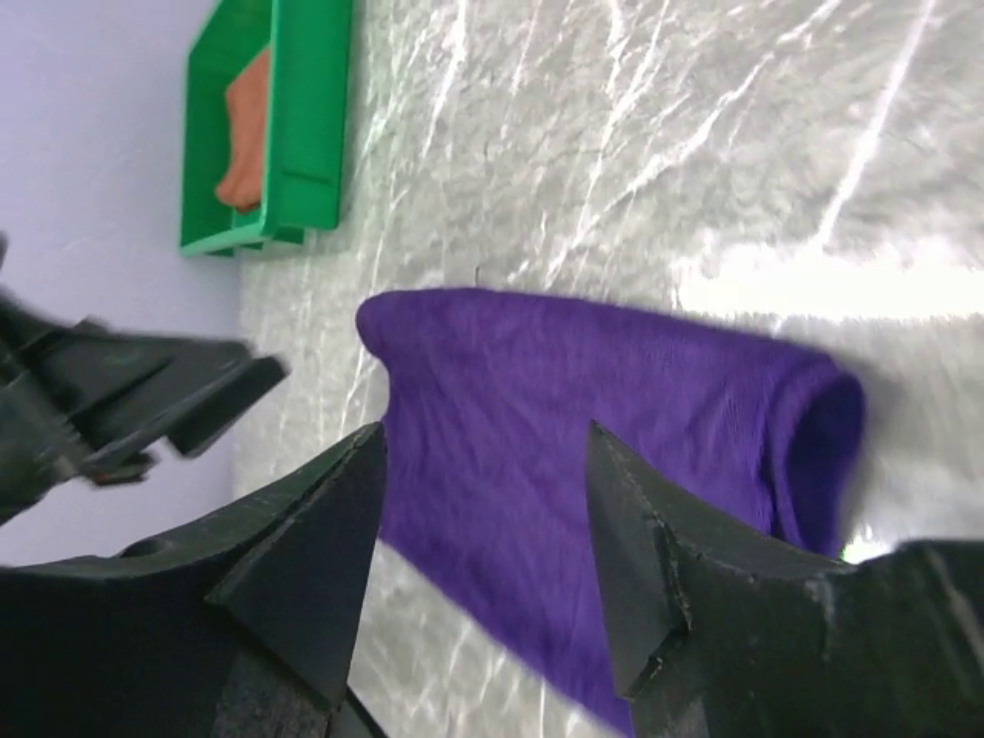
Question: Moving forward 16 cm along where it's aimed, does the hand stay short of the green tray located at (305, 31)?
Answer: yes

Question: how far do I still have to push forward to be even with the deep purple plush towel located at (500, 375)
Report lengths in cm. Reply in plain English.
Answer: About 9.8 cm, forward only.

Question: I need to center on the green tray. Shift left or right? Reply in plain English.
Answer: Left!

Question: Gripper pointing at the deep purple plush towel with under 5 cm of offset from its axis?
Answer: no

